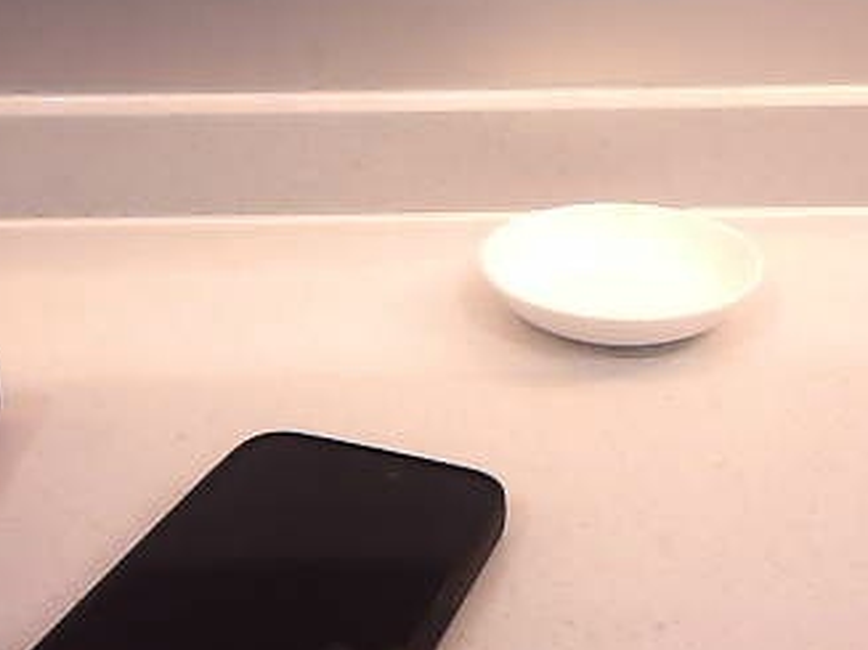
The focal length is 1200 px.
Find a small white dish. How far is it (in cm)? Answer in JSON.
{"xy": [593, 271], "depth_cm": 46.1}
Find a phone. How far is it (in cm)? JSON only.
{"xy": [311, 545], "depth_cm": 30.0}
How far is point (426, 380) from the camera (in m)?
0.398
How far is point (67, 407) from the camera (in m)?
0.382
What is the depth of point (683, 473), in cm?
34.8
